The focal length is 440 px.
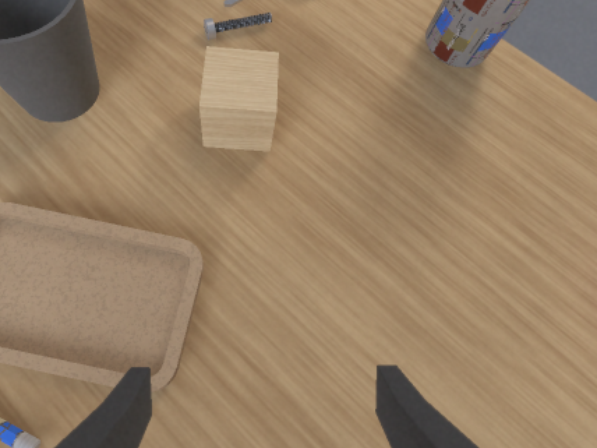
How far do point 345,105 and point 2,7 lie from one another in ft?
0.783

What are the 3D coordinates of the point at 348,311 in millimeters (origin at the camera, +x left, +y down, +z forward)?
(-30, 53, 274)

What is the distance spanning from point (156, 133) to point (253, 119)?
7.7cm

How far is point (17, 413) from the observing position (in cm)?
22.6

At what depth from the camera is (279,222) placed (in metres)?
0.288

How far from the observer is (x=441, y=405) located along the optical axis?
263 mm

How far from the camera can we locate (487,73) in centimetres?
36.1

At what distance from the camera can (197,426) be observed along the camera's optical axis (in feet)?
0.782

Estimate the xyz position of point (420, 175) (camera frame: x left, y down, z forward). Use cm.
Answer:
(-8.6, -3.5, 31.7)

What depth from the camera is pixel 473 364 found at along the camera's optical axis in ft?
0.899

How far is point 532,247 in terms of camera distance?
1.013 ft

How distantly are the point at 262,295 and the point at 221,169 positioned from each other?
0.091 metres

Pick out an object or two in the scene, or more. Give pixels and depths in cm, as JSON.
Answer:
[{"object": "bolt", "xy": [235, 24], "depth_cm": 33.2}, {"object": "cup", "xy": [14, 6], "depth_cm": 26.0}, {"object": "cube", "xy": [239, 98], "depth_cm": 26.2}, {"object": "tray", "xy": [67, 296], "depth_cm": 24.8}]

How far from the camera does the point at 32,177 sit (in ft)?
0.896
